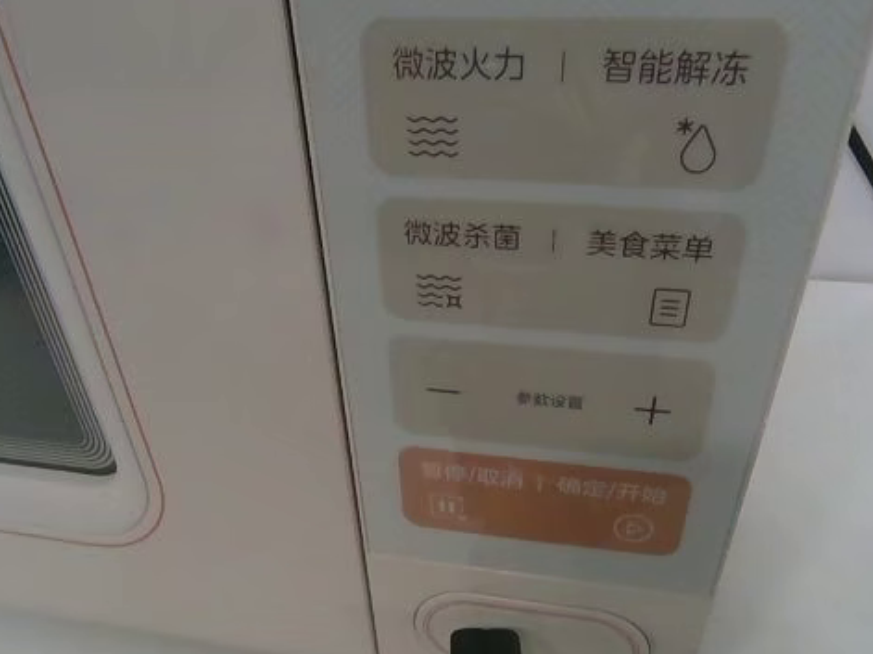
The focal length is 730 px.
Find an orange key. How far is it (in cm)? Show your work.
Pixel: (542, 501)
Opposite edges: (401, 486), (685, 517)
Span in the image = sqrt((685 - 401)**2 + (517 - 486)**2) = 286 px
True span ~ 5.9 cm
Distance = focal length * true span / span in the image = 730 * 5.9 / 286 = 15.1 cm
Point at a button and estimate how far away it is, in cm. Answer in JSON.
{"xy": [588, 643], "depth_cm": 17.7}
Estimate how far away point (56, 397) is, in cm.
17.2
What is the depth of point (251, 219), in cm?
12.7
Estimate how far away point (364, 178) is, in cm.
11.8
